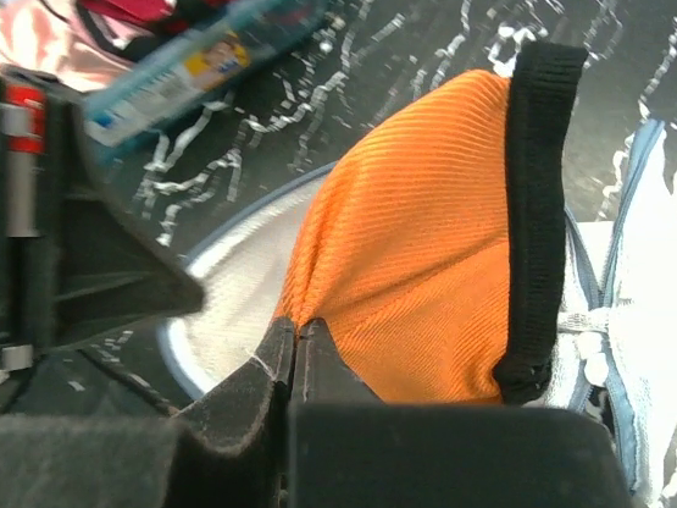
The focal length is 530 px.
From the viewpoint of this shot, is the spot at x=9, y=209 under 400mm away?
yes
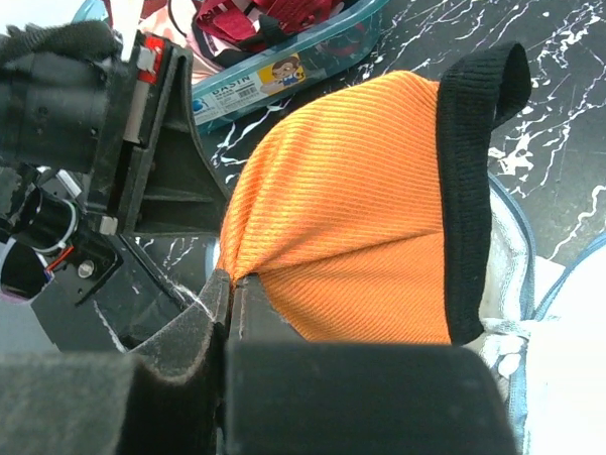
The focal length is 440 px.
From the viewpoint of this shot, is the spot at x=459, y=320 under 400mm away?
yes
